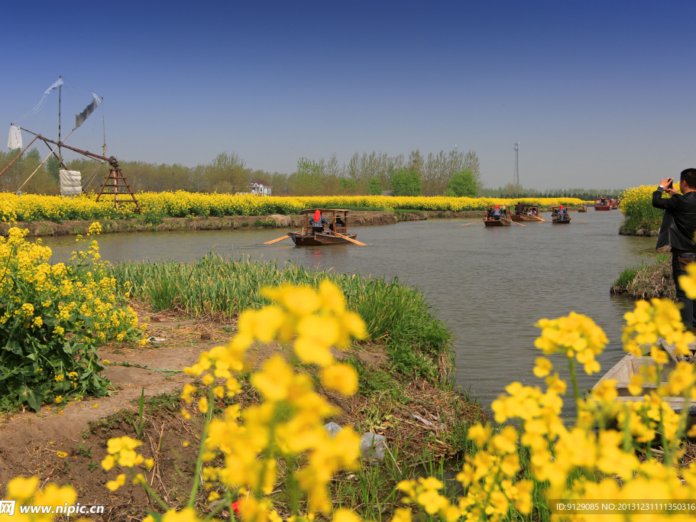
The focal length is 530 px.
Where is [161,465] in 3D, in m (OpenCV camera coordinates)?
(-1.21, 1.33, 3.39)

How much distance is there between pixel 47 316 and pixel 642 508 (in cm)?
348

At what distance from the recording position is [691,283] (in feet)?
2.72

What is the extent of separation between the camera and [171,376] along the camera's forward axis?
4275 millimetres

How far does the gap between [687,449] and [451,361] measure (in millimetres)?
2672

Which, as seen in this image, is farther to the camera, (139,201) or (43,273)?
(139,201)

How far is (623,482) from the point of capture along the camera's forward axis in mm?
3107

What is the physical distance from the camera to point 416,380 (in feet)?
18.3

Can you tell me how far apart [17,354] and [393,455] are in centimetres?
270

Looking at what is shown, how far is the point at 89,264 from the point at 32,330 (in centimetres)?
152

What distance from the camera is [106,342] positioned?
4909mm

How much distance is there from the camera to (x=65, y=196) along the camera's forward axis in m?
34.7

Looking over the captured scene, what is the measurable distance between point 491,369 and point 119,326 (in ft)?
13.8

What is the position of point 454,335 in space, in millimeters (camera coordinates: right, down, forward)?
(1564, 1104, 7842)

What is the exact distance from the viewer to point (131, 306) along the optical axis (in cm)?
669

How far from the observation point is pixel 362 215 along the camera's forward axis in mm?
38480

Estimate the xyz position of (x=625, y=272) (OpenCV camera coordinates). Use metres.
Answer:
(5.84, 0.24, 11.29)

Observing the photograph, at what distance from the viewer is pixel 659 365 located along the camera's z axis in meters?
1.22

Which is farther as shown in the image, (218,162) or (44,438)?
(218,162)

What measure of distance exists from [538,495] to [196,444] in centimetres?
219

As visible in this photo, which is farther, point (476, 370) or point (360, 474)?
point (476, 370)

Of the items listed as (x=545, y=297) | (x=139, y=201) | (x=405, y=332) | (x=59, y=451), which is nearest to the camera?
(x=59, y=451)

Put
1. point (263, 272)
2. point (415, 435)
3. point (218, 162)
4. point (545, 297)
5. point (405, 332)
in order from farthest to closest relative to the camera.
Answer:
point (218, 162), point (545, 297), point (263, 272), point (405, 332), point (415, 435)
